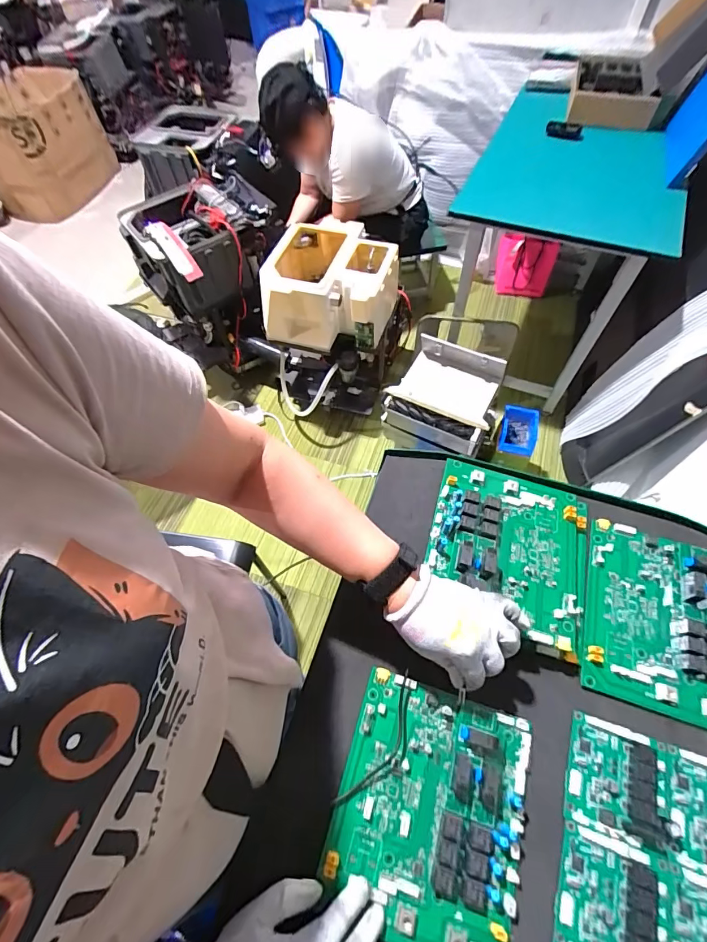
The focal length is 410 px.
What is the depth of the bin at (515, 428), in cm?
134.8
